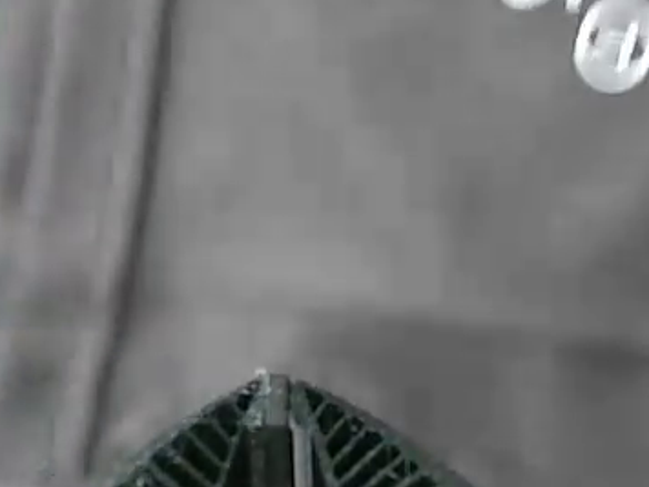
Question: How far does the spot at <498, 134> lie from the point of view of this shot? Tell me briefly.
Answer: The estimated depth of the spot at <498, 134> from the camera is 0.137 m.

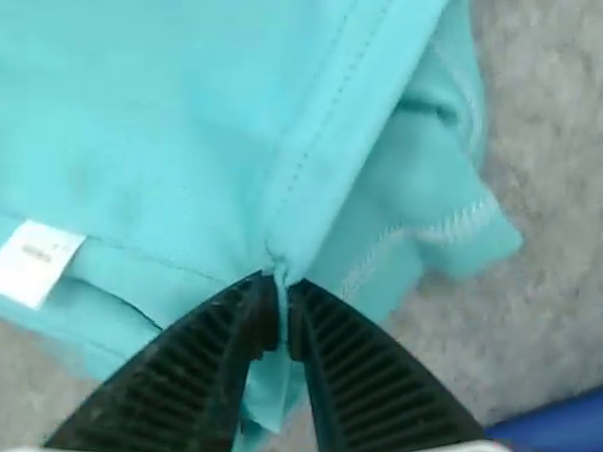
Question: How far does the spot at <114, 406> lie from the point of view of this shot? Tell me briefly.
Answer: The estimated depth of the spot at <114, 406> from the camera is 0.089 m.

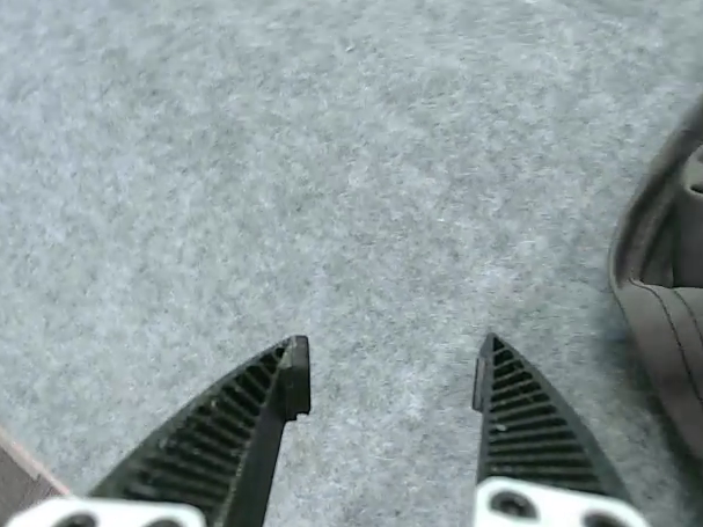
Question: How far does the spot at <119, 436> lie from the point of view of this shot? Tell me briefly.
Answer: The estimated depth of the spot at <119, 436> from the camera is 0.242 m.

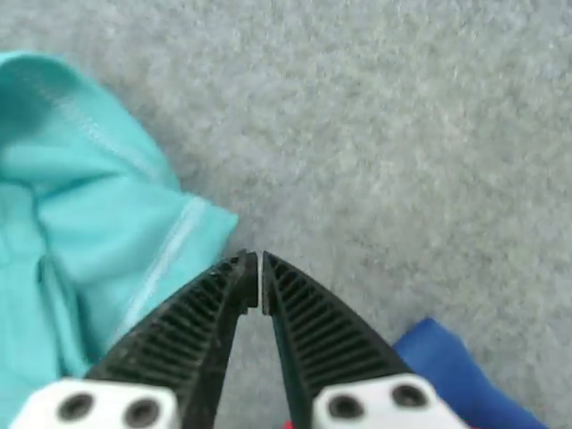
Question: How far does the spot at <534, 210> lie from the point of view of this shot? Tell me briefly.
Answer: The estimated depth of the spot at <534, 210> from the camera is 0.196 m.

